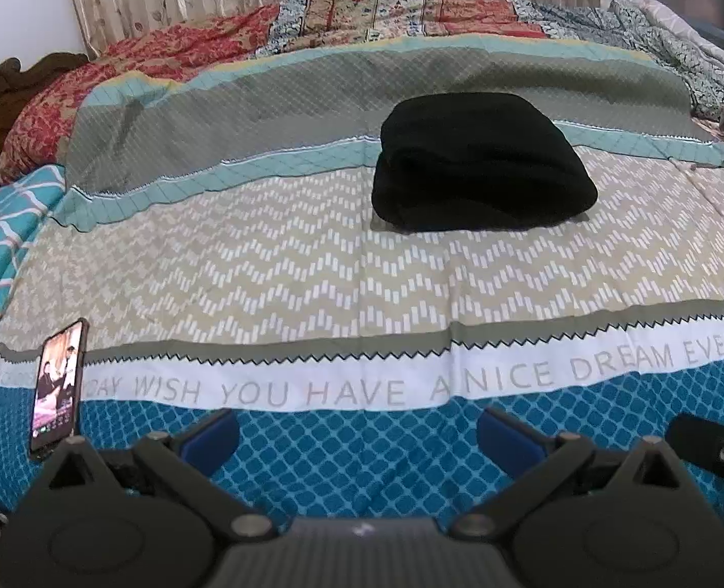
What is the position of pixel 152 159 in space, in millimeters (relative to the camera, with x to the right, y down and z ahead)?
(-395, -264, 612)

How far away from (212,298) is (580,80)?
706 mm

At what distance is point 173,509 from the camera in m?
0.056

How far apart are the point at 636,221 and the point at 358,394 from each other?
330 millimetres

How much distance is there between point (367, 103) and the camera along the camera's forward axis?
0.606 metres

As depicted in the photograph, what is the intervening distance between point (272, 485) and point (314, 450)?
36 millimetres

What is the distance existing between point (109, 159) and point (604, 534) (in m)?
0.845

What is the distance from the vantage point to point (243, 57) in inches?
29.95

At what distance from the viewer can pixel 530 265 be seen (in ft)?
1.004

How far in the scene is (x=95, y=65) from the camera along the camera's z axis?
0.725 meters

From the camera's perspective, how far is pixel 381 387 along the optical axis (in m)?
0.252

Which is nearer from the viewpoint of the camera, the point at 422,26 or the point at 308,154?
the point at 308,154

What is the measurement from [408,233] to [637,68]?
66.2cm

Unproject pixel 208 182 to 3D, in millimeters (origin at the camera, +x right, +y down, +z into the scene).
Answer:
(-229, -171, 523)

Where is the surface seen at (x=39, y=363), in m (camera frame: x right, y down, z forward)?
(-0.372, 0.070, 0.313)

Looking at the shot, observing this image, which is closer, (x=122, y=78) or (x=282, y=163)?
(x=282, y=163)

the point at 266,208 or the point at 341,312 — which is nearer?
the point at 341,312

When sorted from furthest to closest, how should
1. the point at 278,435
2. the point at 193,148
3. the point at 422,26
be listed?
1. the point at 422,26
2. the point at 193,148
3. the point at 278,435

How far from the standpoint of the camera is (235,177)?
0.513 m

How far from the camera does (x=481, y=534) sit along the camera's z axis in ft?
0.177

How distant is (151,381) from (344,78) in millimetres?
577

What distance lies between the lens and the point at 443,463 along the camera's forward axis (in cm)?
20.3

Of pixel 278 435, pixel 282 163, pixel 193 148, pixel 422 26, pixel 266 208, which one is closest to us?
pixel 278 435
